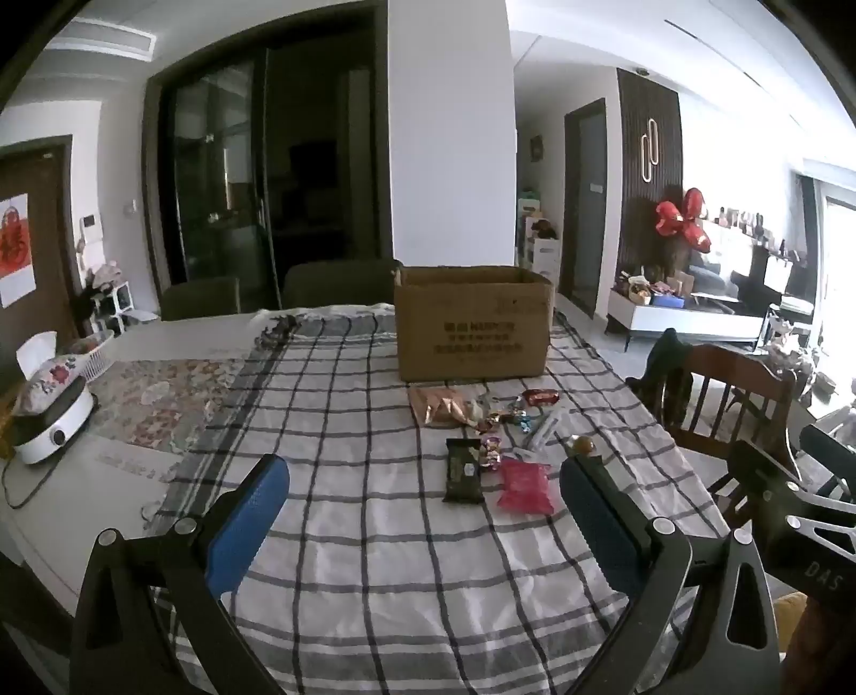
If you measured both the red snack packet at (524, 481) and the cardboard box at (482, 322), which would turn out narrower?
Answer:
red snack packet
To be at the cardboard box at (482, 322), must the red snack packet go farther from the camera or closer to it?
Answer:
farther
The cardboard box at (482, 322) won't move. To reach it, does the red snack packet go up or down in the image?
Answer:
up
